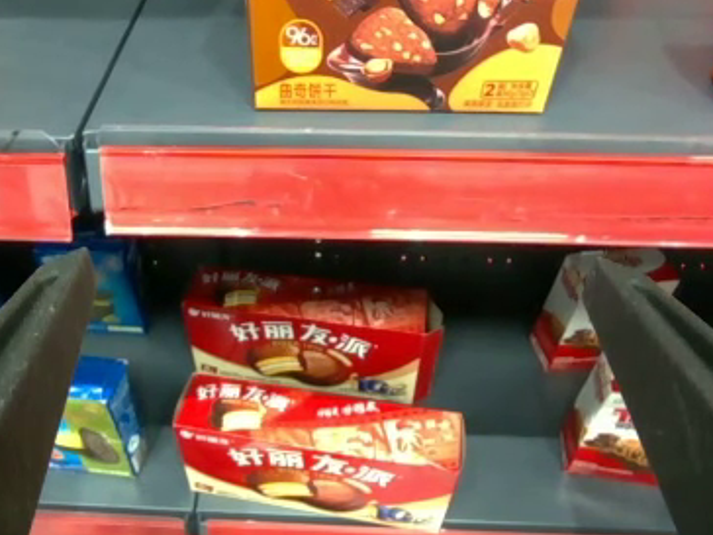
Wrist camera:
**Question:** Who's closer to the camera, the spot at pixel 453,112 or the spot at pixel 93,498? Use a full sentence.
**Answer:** Between the spot at pixel 453,112 and the spot at pixel 93,498, the one that comes first in depth is the spot at pixel 453,112.

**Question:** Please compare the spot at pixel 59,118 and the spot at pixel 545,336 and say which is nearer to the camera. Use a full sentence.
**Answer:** Comparing the spot at pixel 59,118 with the spot at pixel 545,336, the nearer to the camera is the spot at pixel 59,118.

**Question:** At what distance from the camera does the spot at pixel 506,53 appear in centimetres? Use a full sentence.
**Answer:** In camera coordinates, the spot at pixel 506,53 has a depth of 28.0 cm.

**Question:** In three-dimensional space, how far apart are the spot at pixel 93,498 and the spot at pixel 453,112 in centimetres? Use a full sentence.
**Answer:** From the spot at pixel 93,498 to the spot at pixel 453,112 it is 45.9 cm.

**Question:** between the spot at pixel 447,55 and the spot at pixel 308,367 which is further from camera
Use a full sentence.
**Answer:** Comparing the spot at pixel 308,367 and the spot at pixel 447,55, the more distant object is the spot at pixel 308,367.

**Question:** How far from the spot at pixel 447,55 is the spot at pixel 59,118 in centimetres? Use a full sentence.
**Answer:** The distance separating the spot at pixel 59,118 and the spot at pixel 447,55 is roughly 17.9 cm.

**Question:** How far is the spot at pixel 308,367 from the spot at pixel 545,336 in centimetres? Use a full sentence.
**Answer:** Measured in 3D, the distance from the spot at pixel 308,367 to the spot at pixel 545,336 is 25.9 cm.

